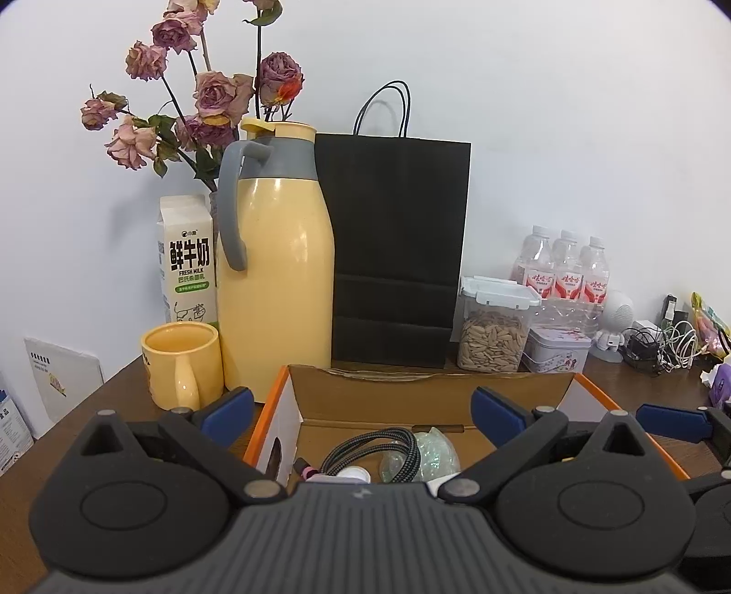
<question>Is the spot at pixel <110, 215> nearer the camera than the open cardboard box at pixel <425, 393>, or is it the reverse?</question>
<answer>The open cardboard box at pixel <425, 393>.</answer>
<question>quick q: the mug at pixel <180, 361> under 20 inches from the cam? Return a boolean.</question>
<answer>True</answer>
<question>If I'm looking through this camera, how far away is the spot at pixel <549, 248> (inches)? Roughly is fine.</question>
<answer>Around 21 inches.</answer>
